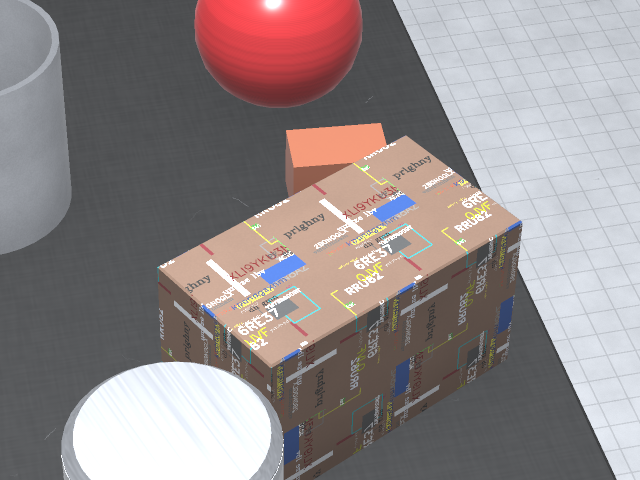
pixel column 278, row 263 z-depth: 78.9 cm.
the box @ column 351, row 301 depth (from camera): 77.4 cm.
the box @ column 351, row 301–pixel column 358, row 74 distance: 25.6 cm.
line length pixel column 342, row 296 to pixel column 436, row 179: 7.9 cm.
